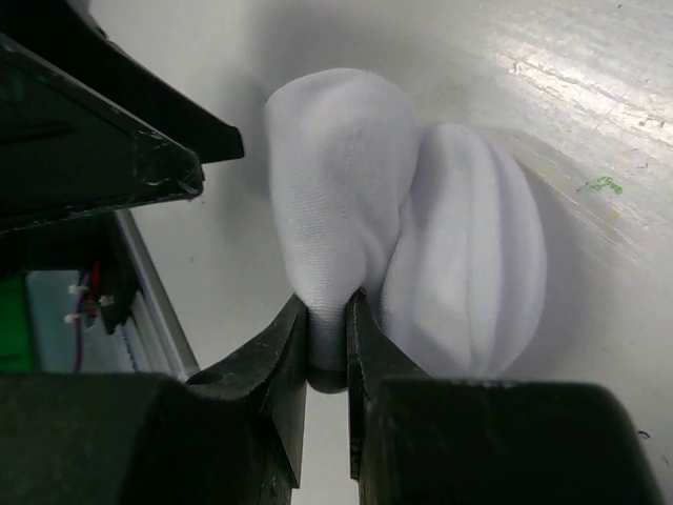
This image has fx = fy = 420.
What is the fingertip distance to the white sock at (x=347, y=189)?
(1) 46 millimetres
(2) 27 millimetres
-> (1)
